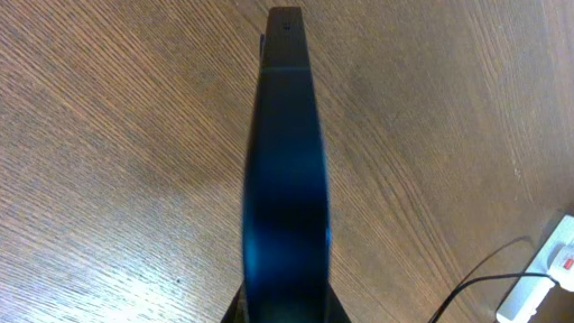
What depth does the camera see the brown wooden table located at (64, 120) at? [meters] Roughly is fine.
Answer: ~0.19 m.
Depth to point (62, 315), please. [meters] Roughly is fine.
Answer: ~0.22 m.
dist point (62, 315) to the brown wooden table located at (64, 120)? [meters] Roughly is fine.
Answer: ~0.12 m.
How far is point (144, 254) from me, looking through this camera? [meters] Roughly is fine.
Answer: ~0.23 m.
Not the pixel distance, the real one: how far is point (144, 254) from point (542, 81)? [meters] Roughly is fine.
Answer: ~0.46 m.
